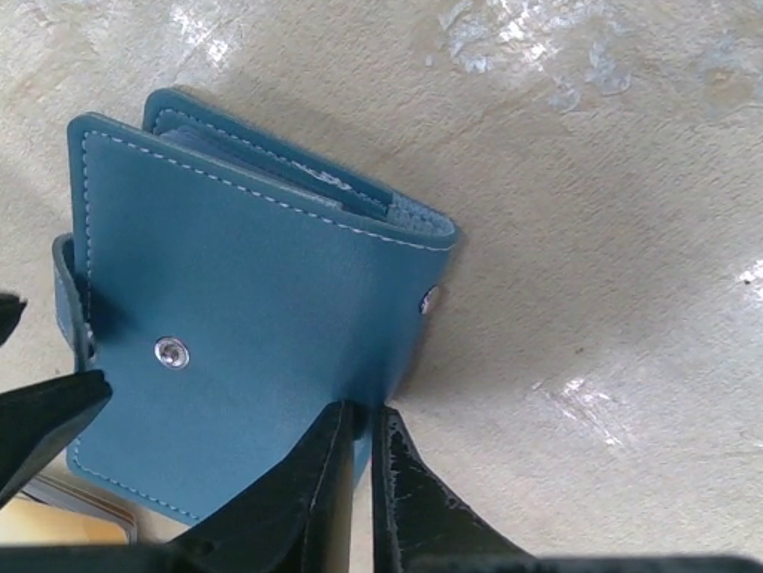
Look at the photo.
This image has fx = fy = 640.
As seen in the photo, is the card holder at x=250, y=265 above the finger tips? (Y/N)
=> Y.
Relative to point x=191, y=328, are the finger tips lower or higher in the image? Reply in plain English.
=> In the image, the finger tips appear lower than point x=191, y=328.
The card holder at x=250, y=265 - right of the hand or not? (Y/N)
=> N
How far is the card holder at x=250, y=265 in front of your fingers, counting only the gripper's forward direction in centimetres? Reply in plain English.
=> Ignoring sideways offset, the card holder at x=250, y=265 is ahead of the fingertips along the gripper's axis by 1.2 cm.
